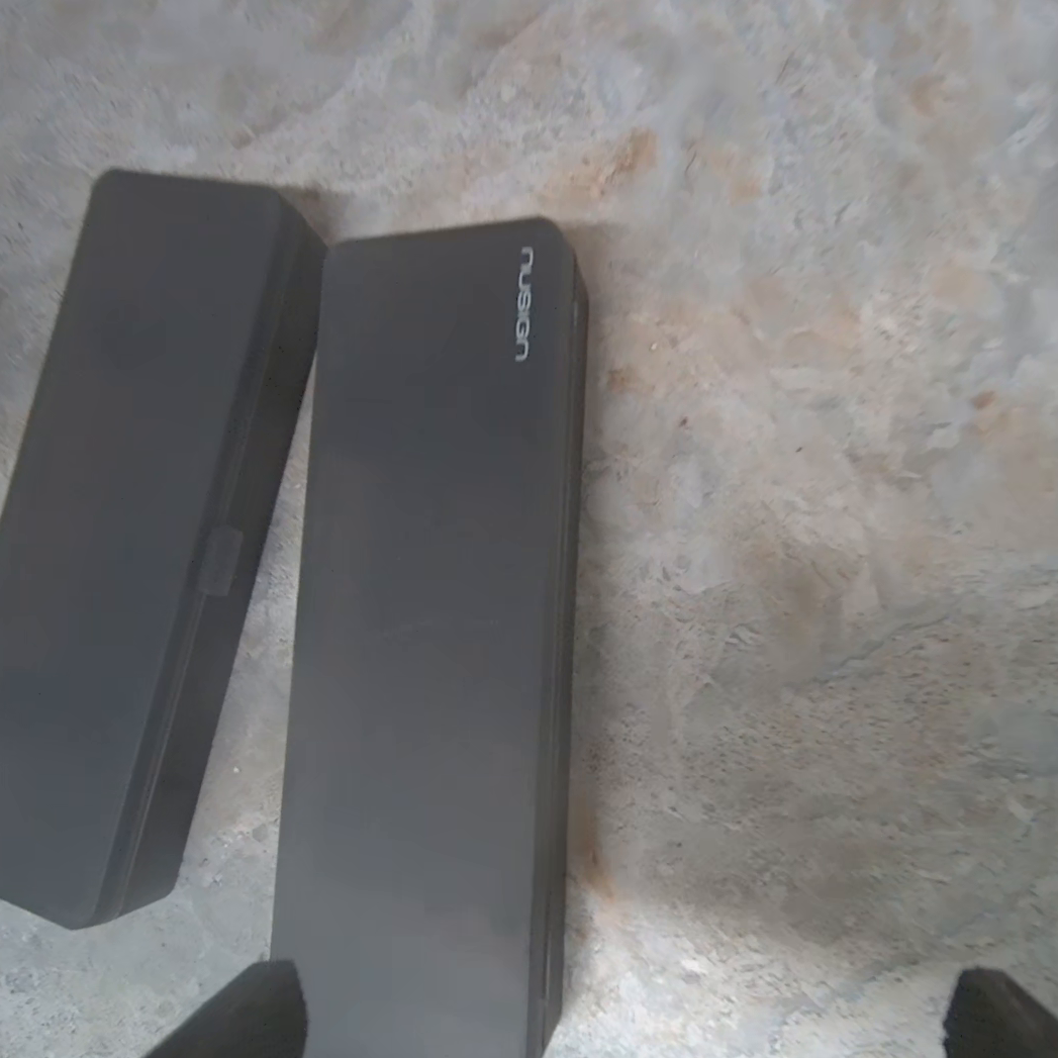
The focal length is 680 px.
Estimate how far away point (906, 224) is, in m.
0.181
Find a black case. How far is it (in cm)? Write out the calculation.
Location: (68, 763)
Endpoints: (2, 511), (253, 581)
Span in the image = √((253 - 2)² + (581 - 511)²) = 261 px
Actual span ≈ 7.9 cm
Distance from the camera = focal length × actual span / span in the image = 680 × 7.9 / 261 = 20.6 cm
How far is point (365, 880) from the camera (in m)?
0.170
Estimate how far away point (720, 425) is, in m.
0.186
